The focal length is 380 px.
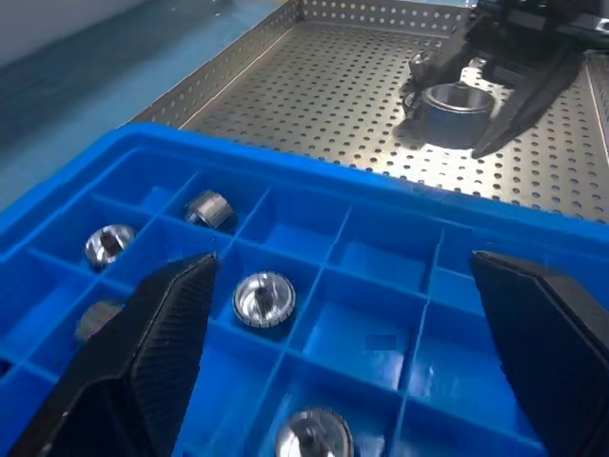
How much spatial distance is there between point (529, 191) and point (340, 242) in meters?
0.18

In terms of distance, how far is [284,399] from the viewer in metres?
0.19

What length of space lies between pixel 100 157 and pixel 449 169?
0.904 ft

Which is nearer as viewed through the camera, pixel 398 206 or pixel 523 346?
pixel 523 346

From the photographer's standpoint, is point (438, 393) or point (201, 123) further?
point (201, 123)

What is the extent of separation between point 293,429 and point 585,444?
0.12m

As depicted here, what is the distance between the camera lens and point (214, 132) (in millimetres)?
379

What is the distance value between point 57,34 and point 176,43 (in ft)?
0.49

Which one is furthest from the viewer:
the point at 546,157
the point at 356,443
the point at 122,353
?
the point at 546,157

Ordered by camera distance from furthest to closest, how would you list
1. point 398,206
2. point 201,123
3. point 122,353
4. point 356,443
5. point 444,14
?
point 444,14 → point 201,123 → point 398,206 → point 356,443 → point 122,353

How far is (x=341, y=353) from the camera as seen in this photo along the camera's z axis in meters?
0.21

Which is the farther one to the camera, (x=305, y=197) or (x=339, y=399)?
(x=305, y=197)

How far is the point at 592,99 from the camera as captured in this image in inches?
15.40

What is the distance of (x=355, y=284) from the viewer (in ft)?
0.68

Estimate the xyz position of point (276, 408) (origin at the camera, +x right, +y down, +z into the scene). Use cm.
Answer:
(-1.2, 8.5, 18.1)

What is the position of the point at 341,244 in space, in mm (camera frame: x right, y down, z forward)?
(25, 7, 233)

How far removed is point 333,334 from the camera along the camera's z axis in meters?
0.21

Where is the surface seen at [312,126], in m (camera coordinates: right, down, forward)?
(0.012, -0.109, 0.381)

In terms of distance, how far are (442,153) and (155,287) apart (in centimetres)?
32.3

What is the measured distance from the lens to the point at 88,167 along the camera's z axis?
239 millimetres

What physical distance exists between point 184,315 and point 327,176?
17.0 centimetres

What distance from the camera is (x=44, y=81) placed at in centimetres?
43.8

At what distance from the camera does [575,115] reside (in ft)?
1.23
